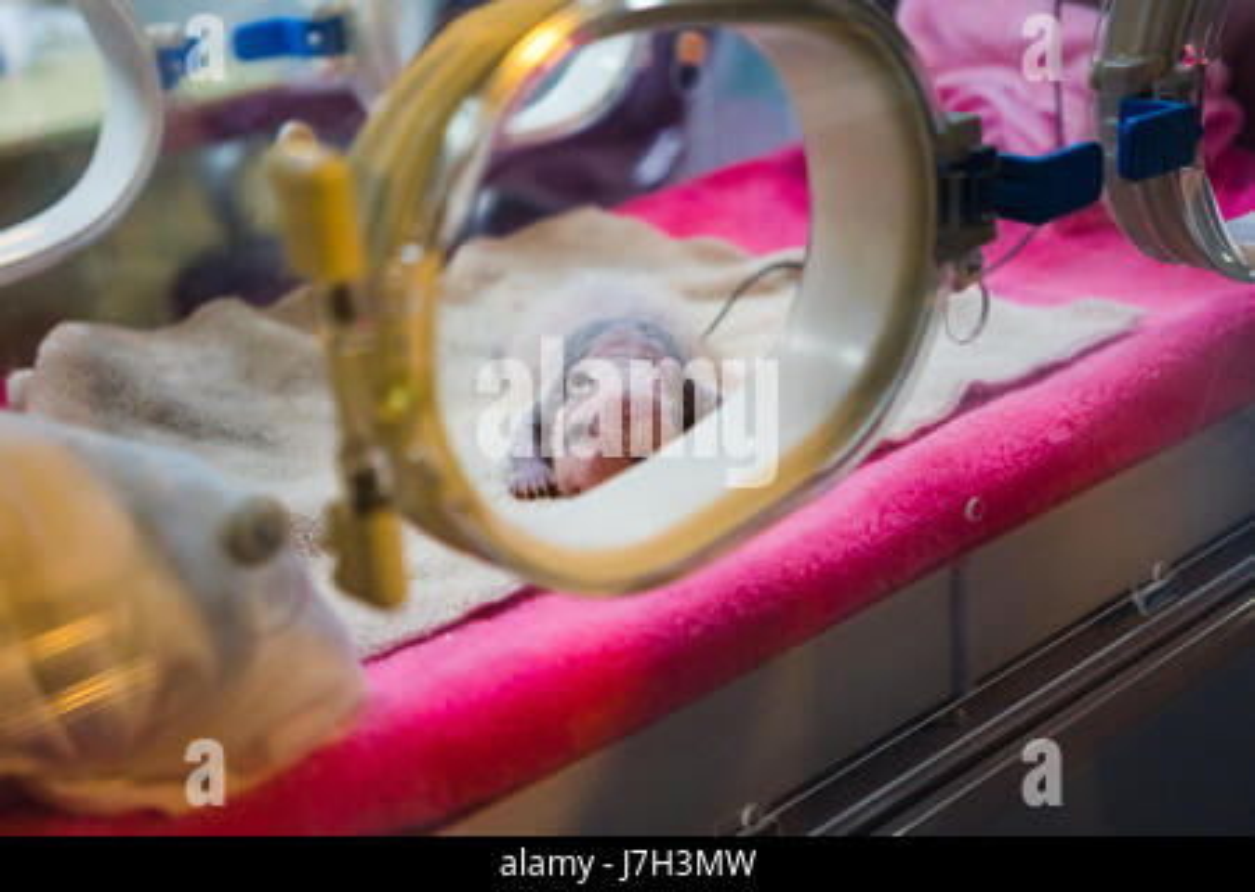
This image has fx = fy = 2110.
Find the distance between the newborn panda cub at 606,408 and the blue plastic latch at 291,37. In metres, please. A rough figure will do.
0.32 metres
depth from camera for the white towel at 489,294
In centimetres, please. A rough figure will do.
106 centimetres
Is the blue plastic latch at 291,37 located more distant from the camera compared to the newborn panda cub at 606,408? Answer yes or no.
yes
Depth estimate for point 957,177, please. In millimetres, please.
893 millimetres
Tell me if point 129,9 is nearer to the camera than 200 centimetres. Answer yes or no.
yes
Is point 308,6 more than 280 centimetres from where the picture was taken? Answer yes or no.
no
